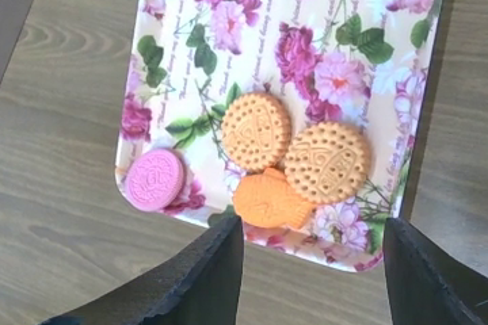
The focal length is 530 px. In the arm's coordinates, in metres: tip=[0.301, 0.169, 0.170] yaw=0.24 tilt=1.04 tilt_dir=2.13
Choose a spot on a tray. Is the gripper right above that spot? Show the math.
Tray: pixel (316, 7)
Spot straight below the gripper: (448, 223)
Error right in the image ≈ -0.071 m
Error up in the image ≈ 0.127 m
Image right, in the arm's axes = (cos(yaw), sin(yaw)) = (cos(0.24), sin(0.24)) = (0.971, 0.238)
Image up, in the arm's axes = (-sin(yaw), cos(yaw)) = (-0.238, 0.971)
Move = error right * image right + error up * image up = -0.071 * (0.971, 0.238) + 0.127 * (-0.238, 0.971) = (-0.099, 0.106) m
New position = tip + move = (0.301, 0.169) + (-0.099, 0.106) = (0.202, 0.275) m
Length of the move = sqrt((-0.099)^2 + 0.106^2) = 0.145 m
Lined up (within 0.02 m)? 0.145 >= 0.02, so no
